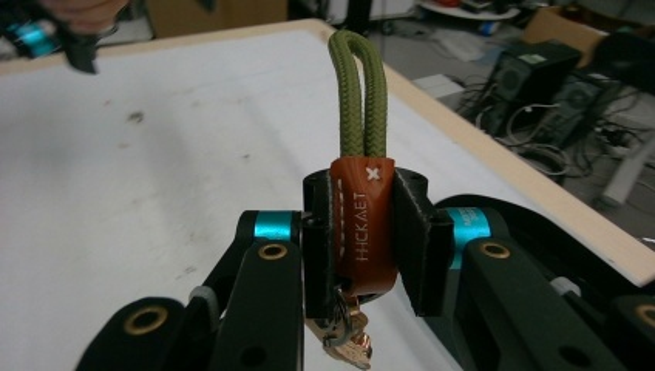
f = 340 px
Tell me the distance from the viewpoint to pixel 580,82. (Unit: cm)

approx. 142.4cm

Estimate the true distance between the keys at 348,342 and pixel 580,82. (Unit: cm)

approx. 177.4cm

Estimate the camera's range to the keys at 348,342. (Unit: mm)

approx. 98mm

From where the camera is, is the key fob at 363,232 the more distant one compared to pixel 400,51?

no

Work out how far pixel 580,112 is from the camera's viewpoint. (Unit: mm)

approx. 1461mm

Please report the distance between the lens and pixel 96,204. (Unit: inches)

approx. 12.3in

